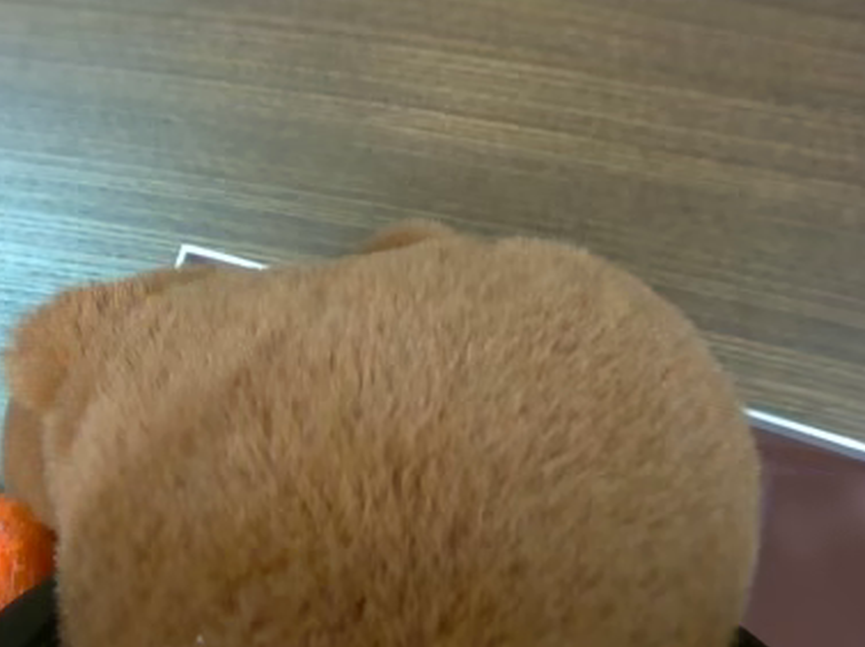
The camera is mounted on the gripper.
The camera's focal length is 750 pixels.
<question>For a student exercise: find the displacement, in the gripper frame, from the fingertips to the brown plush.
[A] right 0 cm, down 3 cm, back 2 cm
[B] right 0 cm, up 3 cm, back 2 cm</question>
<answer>[B]</answer>
